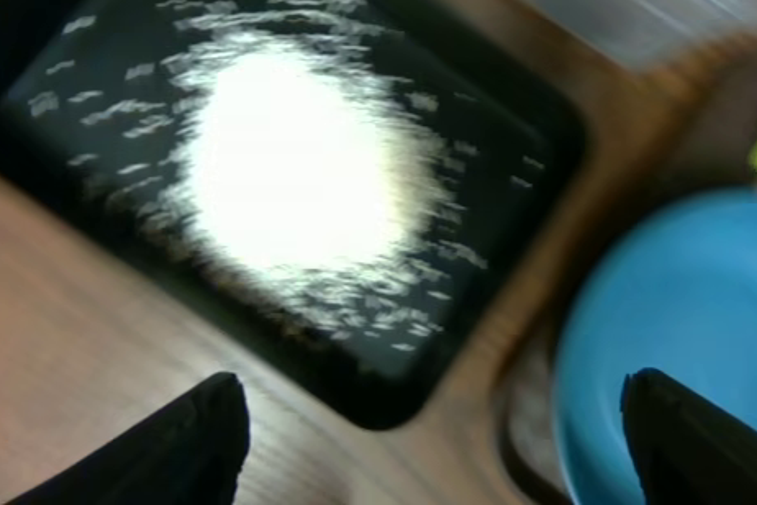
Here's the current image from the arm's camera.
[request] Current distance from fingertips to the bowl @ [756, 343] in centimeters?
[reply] Approx. 28.4 cm
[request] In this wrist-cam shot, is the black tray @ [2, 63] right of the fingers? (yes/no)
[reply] No
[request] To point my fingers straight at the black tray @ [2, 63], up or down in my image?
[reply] Up
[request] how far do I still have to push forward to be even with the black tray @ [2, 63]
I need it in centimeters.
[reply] Approx. 19.7 cm
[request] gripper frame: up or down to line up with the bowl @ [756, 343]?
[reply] Down
